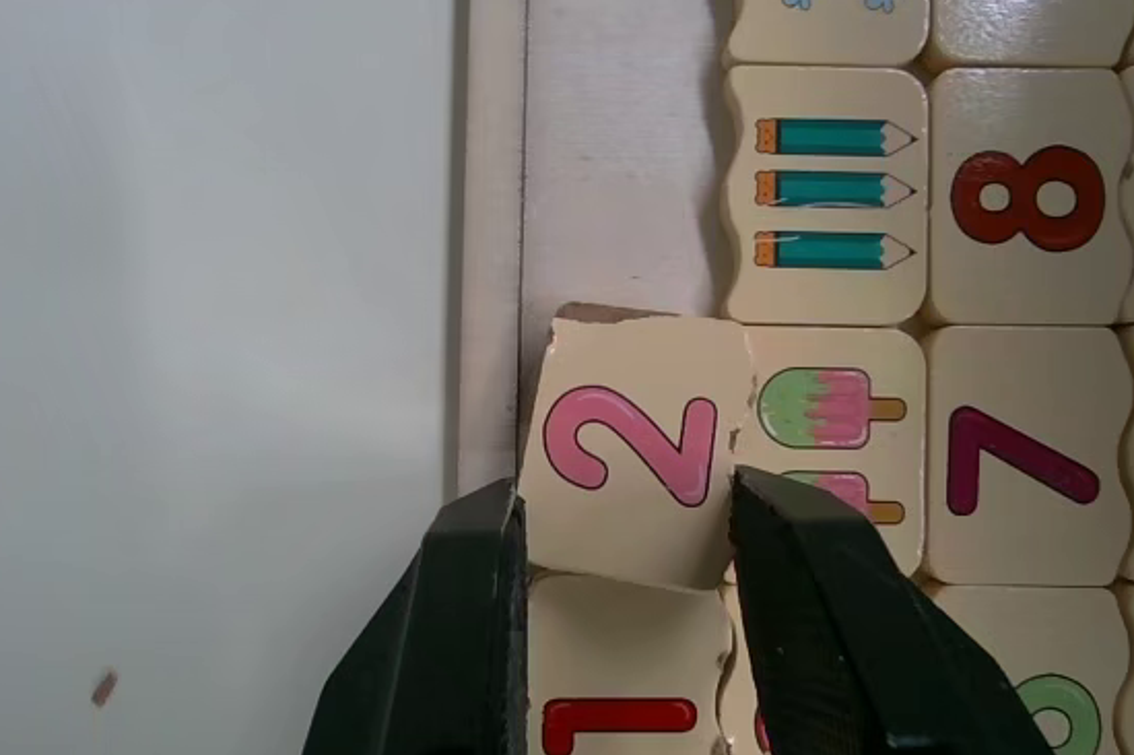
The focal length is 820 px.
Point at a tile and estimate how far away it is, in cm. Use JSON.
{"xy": [1029, 143], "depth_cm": 11.2}
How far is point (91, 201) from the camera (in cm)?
11.8
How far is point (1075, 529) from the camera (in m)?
0.11
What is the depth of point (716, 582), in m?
0.10
